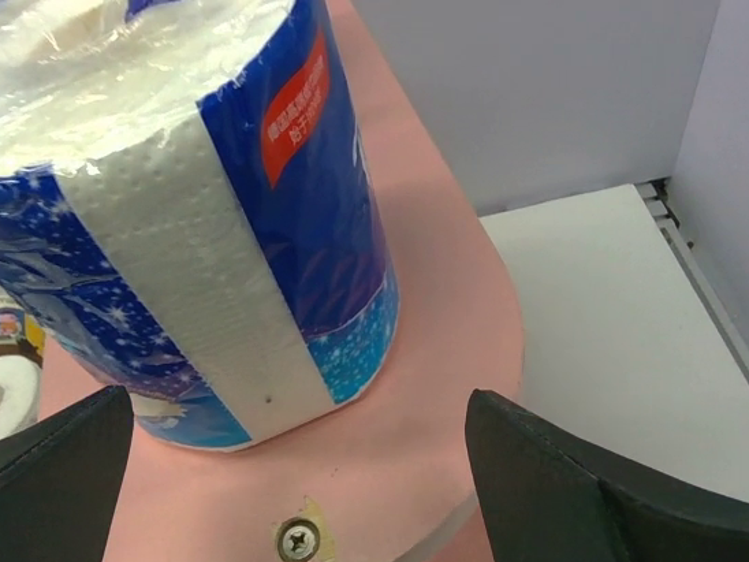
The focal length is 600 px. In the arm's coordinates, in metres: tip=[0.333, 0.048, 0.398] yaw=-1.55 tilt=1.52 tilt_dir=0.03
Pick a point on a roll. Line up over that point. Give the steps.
Roll: at (126, 153)
Spot straight below the gripper: (333, 463)
Gap right in the picture ≈ -0.010 m
Gap up in the picture ≈ 0.011 m
Picture right, in the arm's axes = (cos(yaw), sin(yaw)) = (cos(-1.55), sin(-1.55)) = (0.021, -1.000)
Picture up, in the arm's axes = (-sin(yaw), cos(yaw)) = (1.000, 0.021)
Move = gap right × picture right + gap up × picture up = -0.010 × (0.021, -1.000) + 0.011 × (1.000, 0.021) = (0.011, 0.010) m
New position = tip + move = (0.333, 0.048) + (0.011, 0.010) = (0.344, 0.058) m
Length of the move = √(0.011² + 0.010²) = 0.015 m
Already lined up (within 0.02 m)? 0.015 < 0.02, so yes
